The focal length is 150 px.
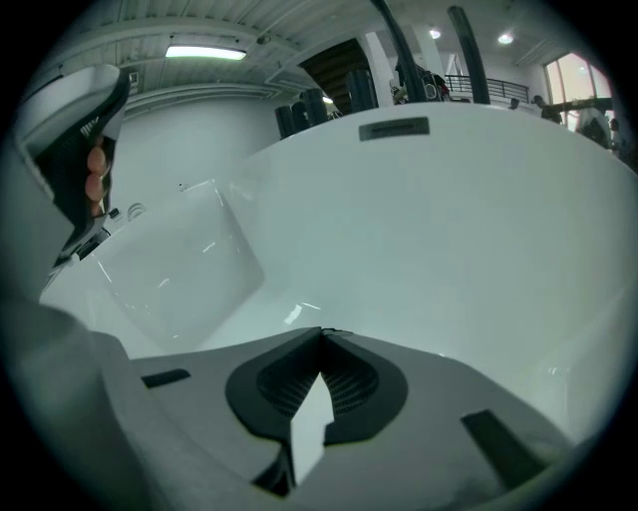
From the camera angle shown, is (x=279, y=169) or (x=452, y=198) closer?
(x=452, y=198)

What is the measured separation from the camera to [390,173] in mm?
227

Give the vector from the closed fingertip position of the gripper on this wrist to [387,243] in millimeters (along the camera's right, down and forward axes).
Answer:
(148, -73, 201)

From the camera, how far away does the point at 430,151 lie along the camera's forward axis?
0.17 m

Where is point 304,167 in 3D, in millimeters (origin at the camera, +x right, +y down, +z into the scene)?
(-40, -197, 321)

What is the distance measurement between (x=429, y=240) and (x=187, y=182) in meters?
3.40

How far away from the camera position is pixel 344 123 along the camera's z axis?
0.22m

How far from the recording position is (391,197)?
0.25 metres

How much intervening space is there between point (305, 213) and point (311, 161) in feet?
0.43

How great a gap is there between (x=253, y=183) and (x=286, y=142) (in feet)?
0.63

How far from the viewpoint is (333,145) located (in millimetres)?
254

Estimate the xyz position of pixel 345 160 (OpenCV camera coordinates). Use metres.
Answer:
(0.045, -0.175, 0.258)

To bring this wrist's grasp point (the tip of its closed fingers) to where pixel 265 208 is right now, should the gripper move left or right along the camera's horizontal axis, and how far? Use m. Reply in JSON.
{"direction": "left", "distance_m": 0.175}

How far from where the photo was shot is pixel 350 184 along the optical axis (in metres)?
0.28

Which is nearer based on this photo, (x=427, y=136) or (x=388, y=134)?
(x=427, y=136)

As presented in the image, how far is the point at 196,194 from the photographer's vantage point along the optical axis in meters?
0.50

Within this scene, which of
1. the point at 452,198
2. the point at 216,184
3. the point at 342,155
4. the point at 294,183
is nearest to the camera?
the point at 452,198

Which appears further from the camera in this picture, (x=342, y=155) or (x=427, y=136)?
(x=342, y=155)

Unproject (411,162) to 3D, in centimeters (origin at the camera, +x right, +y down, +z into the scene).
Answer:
(14.3, -14.4, 19.9)

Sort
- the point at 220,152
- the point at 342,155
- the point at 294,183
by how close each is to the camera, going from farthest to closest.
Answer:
the point at 220,152
the point at 294,183
the point at 342,155

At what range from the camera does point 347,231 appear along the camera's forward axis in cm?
34.9

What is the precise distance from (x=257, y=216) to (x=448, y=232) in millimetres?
538

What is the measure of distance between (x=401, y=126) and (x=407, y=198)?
119 millimetres

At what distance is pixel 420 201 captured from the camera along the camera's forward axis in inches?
8.77

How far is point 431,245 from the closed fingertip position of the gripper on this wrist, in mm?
270

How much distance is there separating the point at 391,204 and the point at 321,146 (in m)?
0.18
